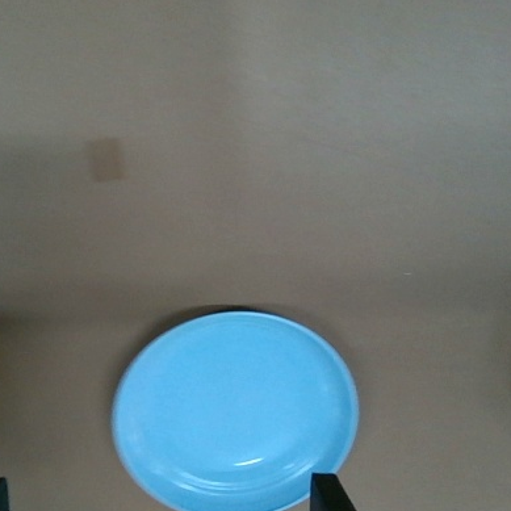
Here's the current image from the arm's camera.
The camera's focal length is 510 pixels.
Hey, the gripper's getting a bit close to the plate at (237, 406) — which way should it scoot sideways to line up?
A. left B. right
B
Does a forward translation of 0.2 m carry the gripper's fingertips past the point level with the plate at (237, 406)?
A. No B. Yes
A
